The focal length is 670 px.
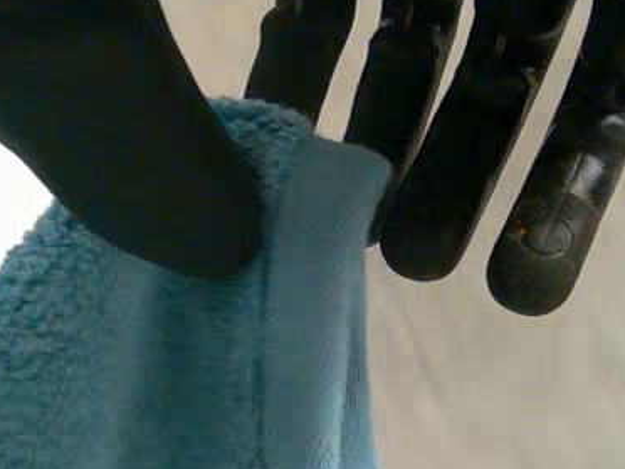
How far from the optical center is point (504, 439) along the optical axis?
516 mm

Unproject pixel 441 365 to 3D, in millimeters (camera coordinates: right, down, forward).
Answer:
(109, 111, 552)

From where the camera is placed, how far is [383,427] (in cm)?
55.9

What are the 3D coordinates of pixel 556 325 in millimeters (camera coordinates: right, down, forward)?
(196, 73, 522)

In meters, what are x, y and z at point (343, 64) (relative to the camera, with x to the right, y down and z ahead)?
(0.031, -0.165, 0.665)

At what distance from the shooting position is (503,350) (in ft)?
1.75

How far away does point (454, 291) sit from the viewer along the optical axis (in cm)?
56.3

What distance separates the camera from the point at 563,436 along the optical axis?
1.635 feet

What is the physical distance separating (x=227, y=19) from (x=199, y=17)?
1.53 inches

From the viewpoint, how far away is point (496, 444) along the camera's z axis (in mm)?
517

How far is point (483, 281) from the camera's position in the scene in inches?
21.90

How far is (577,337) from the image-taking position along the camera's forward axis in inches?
20.20

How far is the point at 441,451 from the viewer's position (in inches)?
21.01
